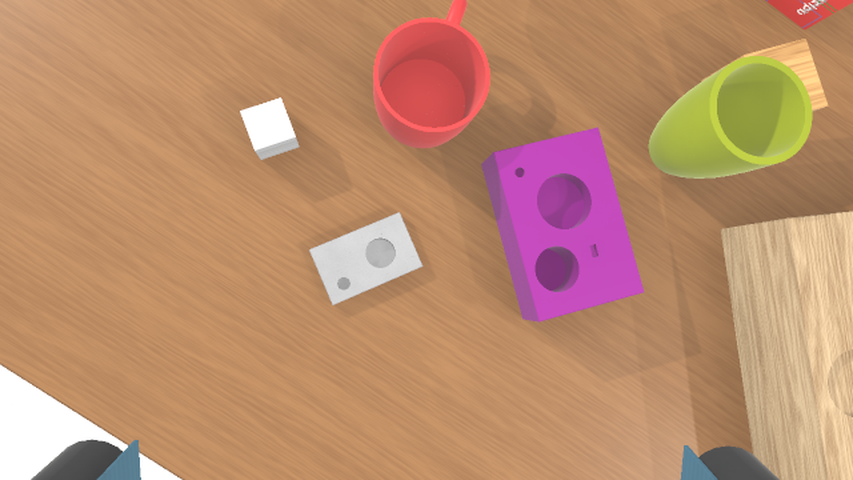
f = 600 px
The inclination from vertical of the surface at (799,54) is 90°.
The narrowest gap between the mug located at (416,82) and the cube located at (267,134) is 57 millimeters.
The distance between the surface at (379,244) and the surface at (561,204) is 131 millimeters.
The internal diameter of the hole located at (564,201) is 38 millimeters.
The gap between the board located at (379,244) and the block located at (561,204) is 61 millimeters.
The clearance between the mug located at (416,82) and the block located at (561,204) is 25 millimeters.
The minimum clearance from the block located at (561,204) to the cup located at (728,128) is 43 millimeters.
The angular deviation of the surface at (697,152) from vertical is 2°.
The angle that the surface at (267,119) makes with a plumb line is 90°.
